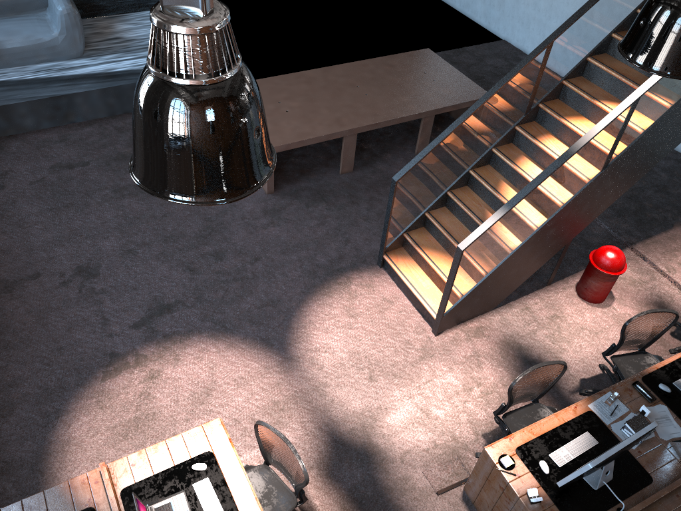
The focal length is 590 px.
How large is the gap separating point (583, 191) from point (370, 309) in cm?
251

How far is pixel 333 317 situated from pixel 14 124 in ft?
17.9

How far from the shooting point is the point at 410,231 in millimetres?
6852

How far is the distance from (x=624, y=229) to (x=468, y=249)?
139 inches

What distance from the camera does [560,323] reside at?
660 centimetres

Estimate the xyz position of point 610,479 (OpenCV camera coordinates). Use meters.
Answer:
(2.04, 1.69, 4.45)

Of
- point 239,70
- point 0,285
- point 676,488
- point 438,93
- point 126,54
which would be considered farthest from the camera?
point 126,54

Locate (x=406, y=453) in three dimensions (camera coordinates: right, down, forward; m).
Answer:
(0.60, 1.79, 5.33)

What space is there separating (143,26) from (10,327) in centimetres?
619

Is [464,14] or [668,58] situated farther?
[464,14]

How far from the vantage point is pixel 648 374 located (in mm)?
5261

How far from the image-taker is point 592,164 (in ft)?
18.6

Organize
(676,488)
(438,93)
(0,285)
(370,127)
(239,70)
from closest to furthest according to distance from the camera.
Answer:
1. (239,70)
2. (676,488)
3. (0,285)
4. (370,127)
5. (438,93)

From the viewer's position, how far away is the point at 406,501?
16.5 ft

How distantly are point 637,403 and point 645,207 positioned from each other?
13.7ft

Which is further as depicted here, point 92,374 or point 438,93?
point 438,93

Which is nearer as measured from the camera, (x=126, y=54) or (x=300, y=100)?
(x=300, y=100)

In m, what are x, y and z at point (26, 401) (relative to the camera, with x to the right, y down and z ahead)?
(-2.87, 1.34, 5.40)

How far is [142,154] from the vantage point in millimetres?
1673

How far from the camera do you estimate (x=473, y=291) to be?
6.14 meters

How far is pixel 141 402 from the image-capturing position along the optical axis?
5.49 meters

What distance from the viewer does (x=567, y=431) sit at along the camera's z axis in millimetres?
4783

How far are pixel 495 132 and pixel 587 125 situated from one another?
946 millimetres
